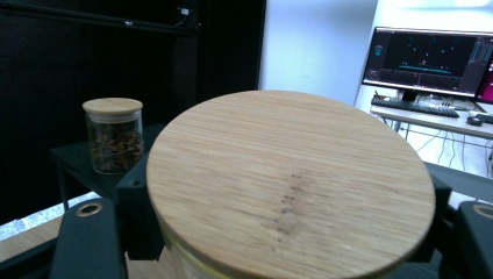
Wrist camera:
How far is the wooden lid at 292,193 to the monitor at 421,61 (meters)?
~1.838m
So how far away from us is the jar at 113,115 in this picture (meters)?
~0.298m
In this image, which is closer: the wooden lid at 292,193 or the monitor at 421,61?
The wooden lid
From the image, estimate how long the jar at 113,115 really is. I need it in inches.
~3.8in
